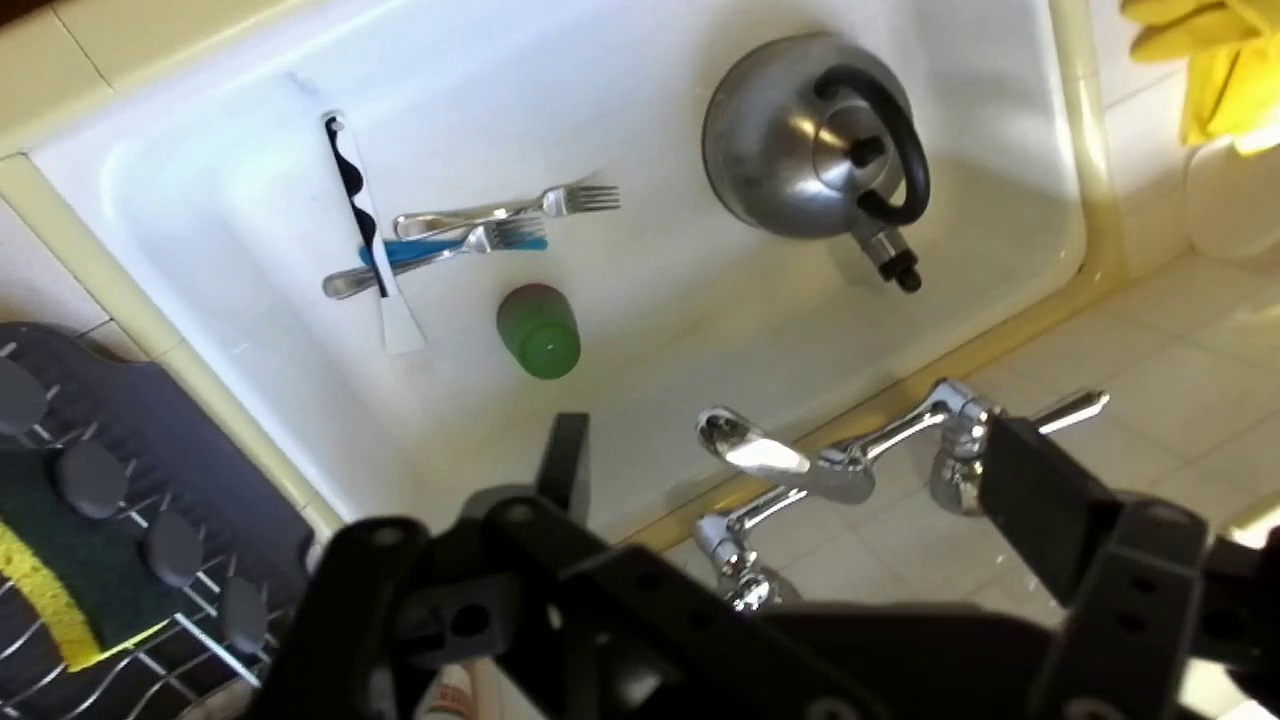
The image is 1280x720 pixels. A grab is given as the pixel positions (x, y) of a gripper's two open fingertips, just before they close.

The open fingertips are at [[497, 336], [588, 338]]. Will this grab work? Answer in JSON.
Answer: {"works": true}

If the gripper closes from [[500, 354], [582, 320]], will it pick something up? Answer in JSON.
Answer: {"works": true}

